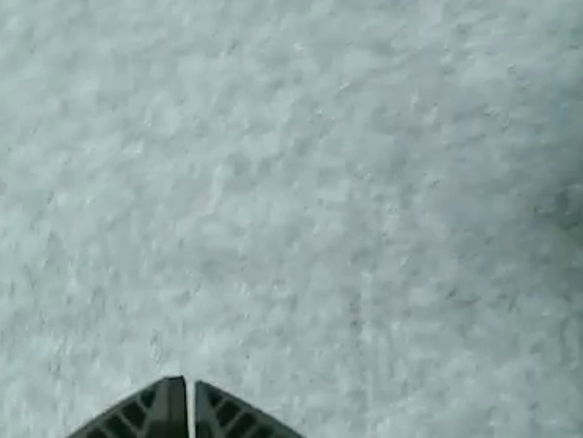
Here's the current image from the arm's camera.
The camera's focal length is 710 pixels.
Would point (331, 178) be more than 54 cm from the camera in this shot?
No.
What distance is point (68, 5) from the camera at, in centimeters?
Approximately 31.4 cm.
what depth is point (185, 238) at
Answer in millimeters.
Approximately 295 mm.
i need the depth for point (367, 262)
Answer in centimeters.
Approximately 28.6 cm.
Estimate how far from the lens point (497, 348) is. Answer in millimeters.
Approximately 279 mm.
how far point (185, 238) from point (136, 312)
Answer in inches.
Approximately 1.5 in.
